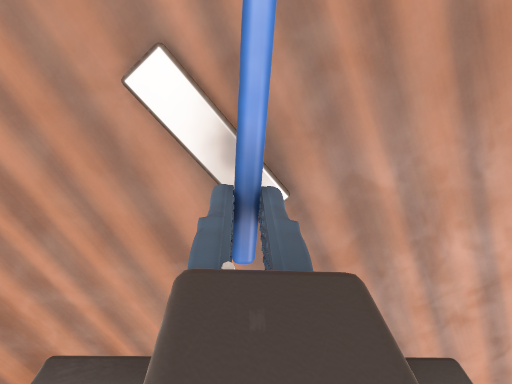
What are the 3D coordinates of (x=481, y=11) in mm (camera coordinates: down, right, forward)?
(-107, 134, 181)

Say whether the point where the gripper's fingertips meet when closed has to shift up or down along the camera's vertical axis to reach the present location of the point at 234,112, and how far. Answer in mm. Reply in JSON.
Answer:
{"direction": "up", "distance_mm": 56}

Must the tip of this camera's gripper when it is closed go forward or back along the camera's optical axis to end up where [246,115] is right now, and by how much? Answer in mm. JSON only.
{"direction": "back", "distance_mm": 30}

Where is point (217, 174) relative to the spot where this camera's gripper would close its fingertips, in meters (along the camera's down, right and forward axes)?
(-0.016, -0.021, 0.039)

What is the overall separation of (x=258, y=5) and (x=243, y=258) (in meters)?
0.122

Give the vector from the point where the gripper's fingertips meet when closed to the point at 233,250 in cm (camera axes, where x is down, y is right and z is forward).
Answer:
(2.9, -0.7, 0.2)

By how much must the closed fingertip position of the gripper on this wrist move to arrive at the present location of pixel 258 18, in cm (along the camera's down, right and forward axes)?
(-7.3, 0.6, -4.6)

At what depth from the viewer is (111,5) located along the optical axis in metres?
0.171

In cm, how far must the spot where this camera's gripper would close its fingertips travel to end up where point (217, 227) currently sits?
4.9

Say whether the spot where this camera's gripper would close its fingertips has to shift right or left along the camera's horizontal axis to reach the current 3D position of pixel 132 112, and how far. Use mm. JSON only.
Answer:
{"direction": "left", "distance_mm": 74}

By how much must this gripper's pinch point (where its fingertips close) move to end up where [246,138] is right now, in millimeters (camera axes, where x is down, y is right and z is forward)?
(-29, 1, -26)

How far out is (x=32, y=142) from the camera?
20.0cm

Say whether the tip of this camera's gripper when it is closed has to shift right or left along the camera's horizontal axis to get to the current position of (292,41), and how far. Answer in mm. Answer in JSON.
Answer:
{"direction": "right", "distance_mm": 27}

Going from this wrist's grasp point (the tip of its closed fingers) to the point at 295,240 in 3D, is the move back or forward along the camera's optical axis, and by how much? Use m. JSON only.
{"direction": "back", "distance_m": 0.052}

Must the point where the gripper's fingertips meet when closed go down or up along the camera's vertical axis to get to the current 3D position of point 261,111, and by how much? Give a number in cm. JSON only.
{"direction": "up", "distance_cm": 4.0}

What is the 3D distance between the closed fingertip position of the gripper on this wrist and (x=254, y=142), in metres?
0.037

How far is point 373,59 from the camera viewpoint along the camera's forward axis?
0.189 meters

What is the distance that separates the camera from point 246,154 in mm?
146
